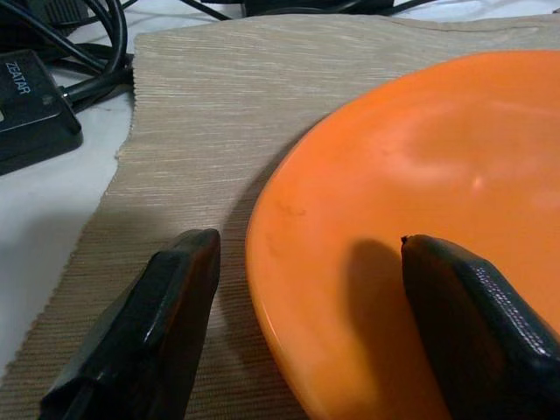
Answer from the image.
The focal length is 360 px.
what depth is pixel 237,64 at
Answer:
197 mm
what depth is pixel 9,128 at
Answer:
157 mm
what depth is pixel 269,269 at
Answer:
93 mm
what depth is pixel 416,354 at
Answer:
88 mm
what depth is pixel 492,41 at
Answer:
227 mm
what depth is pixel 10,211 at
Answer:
149 mm
